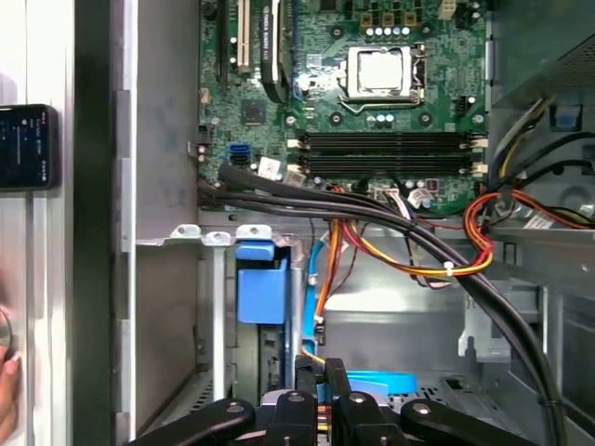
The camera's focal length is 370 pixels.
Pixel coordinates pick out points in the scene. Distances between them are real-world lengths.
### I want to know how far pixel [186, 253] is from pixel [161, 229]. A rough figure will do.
approx. 2 inches

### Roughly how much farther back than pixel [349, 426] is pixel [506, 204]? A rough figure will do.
approx. 7 inches

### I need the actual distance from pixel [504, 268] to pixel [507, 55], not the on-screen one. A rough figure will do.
approx. 7 inches

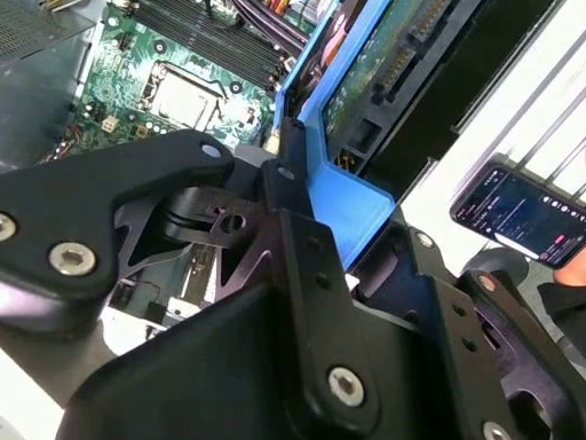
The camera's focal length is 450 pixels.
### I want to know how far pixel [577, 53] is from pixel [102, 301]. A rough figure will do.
approx. 19 inches

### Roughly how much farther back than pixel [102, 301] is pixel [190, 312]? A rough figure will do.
approx. 13 inches

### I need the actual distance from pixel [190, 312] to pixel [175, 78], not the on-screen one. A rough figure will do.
approx. 8 inches

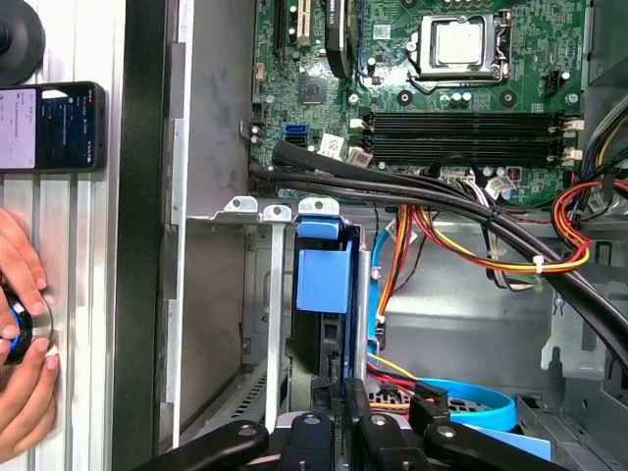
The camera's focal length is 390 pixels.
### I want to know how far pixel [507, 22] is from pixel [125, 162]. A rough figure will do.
approx. 11 inches

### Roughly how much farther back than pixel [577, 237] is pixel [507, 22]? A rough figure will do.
approx. 2 inches

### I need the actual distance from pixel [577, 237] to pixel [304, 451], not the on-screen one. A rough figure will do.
approx. 8 inches

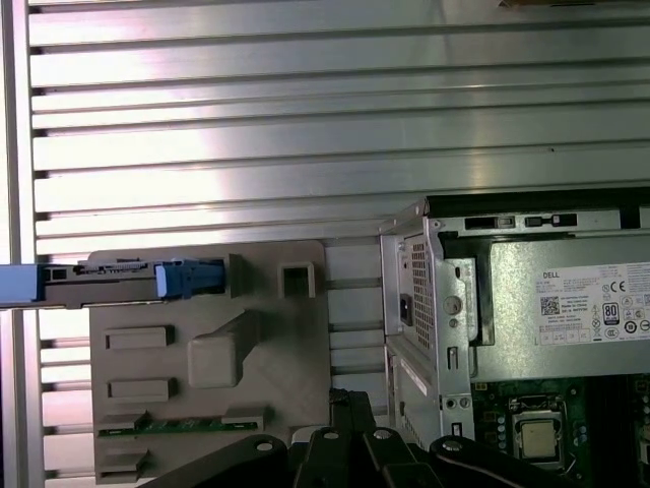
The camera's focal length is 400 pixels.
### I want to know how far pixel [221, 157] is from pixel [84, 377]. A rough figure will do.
approx. 10 inches

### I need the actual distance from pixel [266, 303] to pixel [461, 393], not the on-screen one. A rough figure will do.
approx. 8 inches

